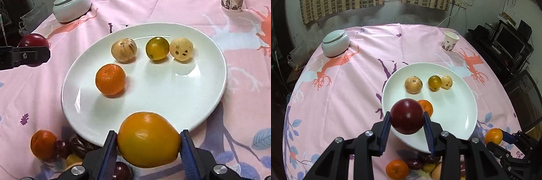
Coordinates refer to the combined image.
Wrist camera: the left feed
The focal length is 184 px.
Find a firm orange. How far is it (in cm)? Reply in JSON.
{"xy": [149, 139], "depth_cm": 10.3}
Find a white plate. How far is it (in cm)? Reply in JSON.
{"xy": [182, 100], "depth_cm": 25.2}
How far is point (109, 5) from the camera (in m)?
0.553
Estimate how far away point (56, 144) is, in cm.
22.3
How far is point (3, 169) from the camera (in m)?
0.228
